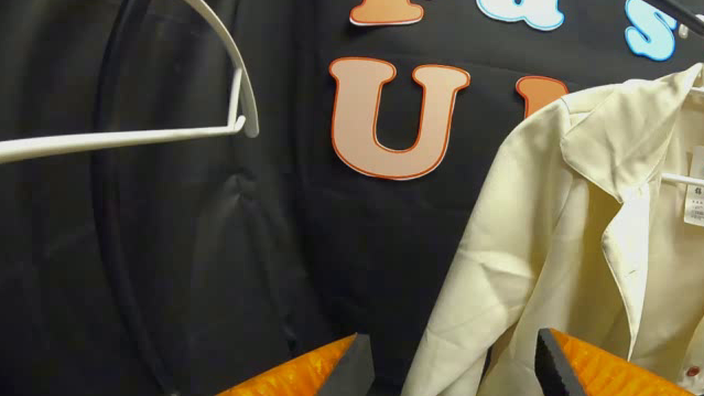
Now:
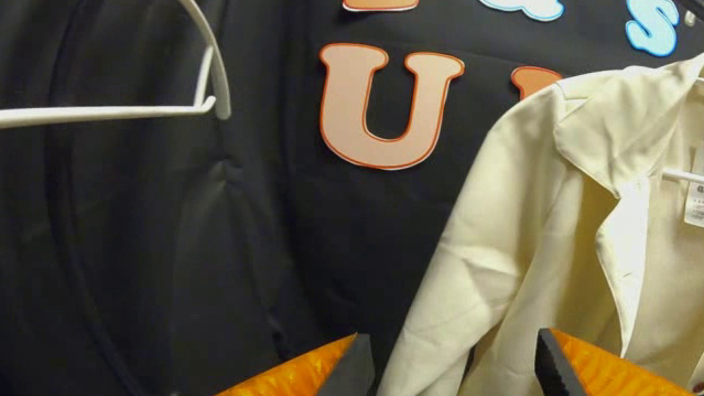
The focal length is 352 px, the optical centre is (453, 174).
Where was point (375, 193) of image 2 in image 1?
[387, 202]
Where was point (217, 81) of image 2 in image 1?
[245, 101]
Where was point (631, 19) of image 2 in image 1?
[631, 25]
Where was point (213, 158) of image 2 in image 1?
[227, 171]
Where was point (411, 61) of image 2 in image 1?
[418, 73]
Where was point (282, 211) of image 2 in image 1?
[296, 222]
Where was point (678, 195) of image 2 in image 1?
[677, 197]
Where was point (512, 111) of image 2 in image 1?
[521, 126]
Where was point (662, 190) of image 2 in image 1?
[662, 193]
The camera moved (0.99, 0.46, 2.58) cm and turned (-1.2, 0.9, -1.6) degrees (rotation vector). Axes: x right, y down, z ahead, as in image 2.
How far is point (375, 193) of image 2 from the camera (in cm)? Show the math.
In image 1: (387, 202)
Lens distortion: small
Without the rotation = (387, 202) rotated by (1.2, -0.9, 1.6) degrees = (381, 193)
Shift in x = 381 − 375 = 6 px, too small to triangulate
Depth by eye ≈ 81.6 cm
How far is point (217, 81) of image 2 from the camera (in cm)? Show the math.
In image 1: (245, 101)
Lens distortion: too large to triangulate
Depth by eye ≈ 25.9 cm
